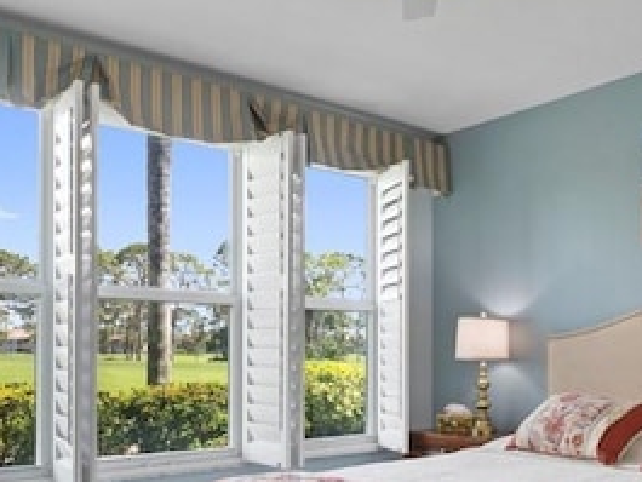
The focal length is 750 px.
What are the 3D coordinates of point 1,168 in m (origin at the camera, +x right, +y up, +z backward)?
(-1.38, 0.30, -3.90)

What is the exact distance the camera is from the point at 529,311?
4.22 metres

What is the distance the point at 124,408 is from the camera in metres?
4.01

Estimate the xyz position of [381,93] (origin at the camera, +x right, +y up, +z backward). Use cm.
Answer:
(36, 80, -431)

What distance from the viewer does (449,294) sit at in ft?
15.9

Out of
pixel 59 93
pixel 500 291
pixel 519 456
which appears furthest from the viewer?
pixel 500 291

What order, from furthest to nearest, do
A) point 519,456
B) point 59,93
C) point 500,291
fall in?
point 500,291 > point 59,93 > point 519,456

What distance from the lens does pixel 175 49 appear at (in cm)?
393

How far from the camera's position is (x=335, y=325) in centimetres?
469

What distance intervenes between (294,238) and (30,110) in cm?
126

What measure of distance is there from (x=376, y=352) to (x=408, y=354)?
26 centimetres

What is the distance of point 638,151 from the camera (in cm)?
365

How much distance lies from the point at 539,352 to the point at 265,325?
1518 millimetres

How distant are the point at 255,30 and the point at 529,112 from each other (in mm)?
1663

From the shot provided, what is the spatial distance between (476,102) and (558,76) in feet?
2.01

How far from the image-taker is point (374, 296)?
15.6ft

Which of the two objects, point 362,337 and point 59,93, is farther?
point 362,337

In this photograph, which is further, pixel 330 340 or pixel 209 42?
pixel 330 340

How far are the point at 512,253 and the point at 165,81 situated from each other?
2038 millimetres

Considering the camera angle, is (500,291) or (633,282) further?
(500,291)

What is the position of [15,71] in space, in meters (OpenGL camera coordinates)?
(-1.23, 0.68, -3.68)

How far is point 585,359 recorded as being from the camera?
3670 millimetres

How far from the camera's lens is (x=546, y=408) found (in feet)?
10.7
